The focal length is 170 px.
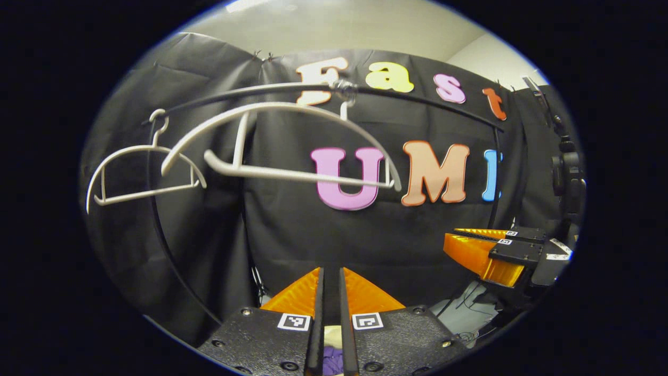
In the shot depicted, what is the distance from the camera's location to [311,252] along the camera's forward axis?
2.097ft

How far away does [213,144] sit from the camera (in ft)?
1.682

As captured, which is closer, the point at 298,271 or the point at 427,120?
the point at 427,120

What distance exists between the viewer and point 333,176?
1.986 ft

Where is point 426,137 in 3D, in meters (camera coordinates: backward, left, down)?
(-0.534, -0.341, -0.212)

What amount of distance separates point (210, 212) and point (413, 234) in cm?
80.7

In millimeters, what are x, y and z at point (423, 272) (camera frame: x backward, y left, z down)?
(-630, -426, 452)

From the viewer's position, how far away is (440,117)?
1.751 ft

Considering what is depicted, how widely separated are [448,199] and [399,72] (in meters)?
0.640

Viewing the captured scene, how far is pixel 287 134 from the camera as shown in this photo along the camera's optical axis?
64.4cm

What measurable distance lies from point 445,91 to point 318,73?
56.9cm

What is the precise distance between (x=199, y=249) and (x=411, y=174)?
83.5 centimetres

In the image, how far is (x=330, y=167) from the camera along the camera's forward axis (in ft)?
1.987

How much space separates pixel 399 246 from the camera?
24.08 inches

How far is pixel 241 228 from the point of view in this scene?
26.73 inches

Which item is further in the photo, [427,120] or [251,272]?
[251,272]

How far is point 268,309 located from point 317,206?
565mm

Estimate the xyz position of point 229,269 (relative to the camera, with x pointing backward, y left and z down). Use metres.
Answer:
(-0.564, 0.459, 0.406)

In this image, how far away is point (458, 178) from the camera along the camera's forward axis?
22.04 inches

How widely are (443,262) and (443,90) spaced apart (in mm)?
881
